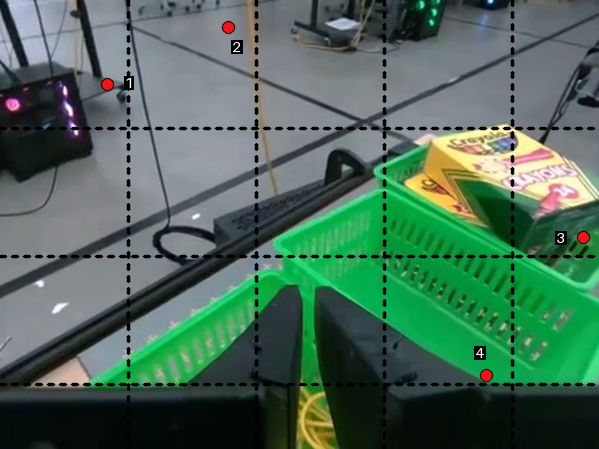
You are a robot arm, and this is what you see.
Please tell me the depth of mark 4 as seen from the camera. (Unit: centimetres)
24.7 cm
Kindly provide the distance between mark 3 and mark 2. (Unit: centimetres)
508.9 cm
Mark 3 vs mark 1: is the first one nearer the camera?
yes
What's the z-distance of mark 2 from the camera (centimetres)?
469.0 cm
